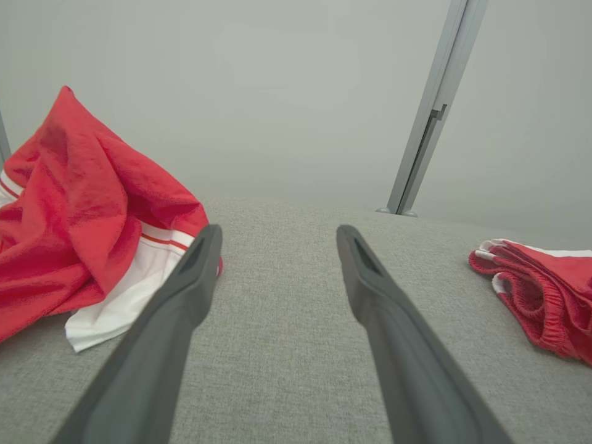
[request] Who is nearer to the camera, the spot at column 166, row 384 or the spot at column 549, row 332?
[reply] the spot at column 166, row 384
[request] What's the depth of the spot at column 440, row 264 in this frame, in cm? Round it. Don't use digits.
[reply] thirty-four centimetres
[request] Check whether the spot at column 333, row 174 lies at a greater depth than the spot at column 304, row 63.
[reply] yes
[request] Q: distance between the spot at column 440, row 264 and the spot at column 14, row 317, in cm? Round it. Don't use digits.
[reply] thirty-eight centimetres
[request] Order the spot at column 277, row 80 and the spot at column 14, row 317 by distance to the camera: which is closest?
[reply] the spot at column 14, row 317
